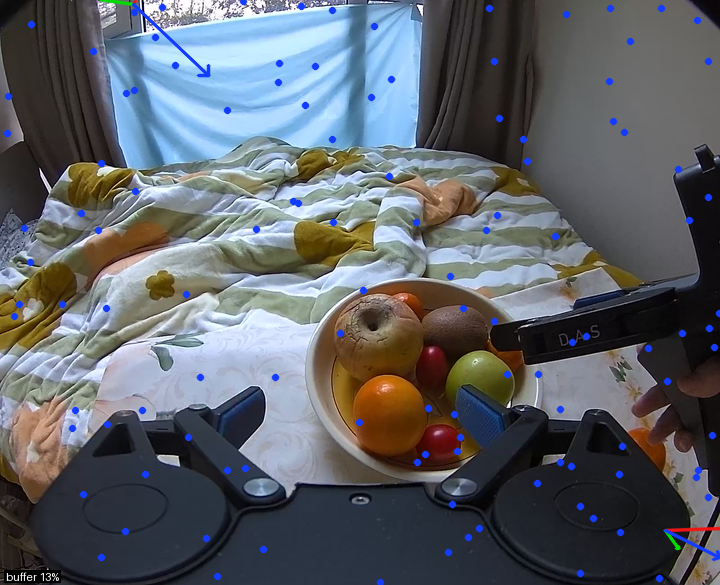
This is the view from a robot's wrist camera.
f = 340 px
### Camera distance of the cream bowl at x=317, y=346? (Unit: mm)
272 mm

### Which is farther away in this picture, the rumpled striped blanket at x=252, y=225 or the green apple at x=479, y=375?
the rumpled striped blanket

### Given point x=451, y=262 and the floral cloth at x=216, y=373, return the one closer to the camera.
the floral cloth at x=216, y=373

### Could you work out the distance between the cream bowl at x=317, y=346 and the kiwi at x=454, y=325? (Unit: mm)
116 mm

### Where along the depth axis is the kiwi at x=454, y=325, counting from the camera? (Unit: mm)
277 mm

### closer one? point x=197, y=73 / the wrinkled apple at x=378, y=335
the wrinkled apple at x=378, y=335

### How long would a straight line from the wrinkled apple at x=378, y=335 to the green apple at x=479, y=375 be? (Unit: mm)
80 mm

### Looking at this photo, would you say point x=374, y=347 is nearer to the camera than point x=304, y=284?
yes

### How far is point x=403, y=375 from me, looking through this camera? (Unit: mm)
248 mm

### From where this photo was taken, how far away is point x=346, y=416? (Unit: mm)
256 mm

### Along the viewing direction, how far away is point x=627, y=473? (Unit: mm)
53 mm

